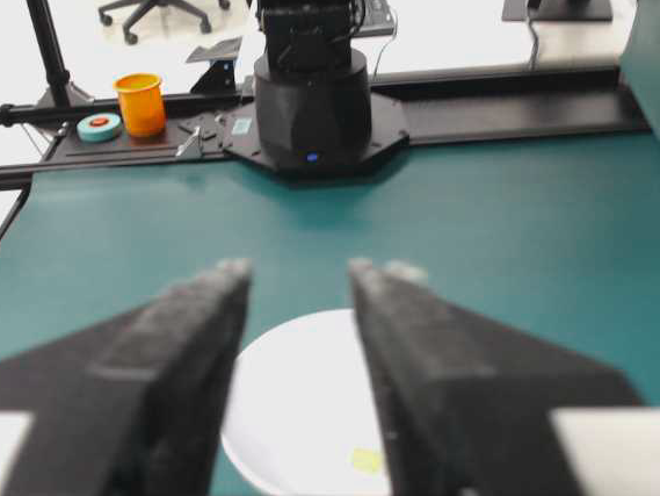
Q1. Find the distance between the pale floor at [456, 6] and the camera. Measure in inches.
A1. 54

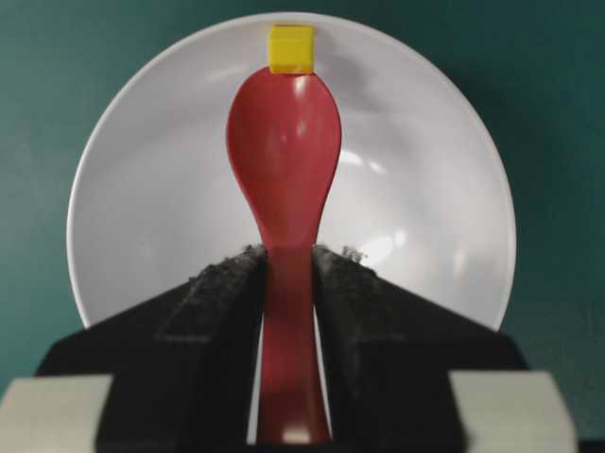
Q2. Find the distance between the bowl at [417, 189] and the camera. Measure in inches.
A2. 9

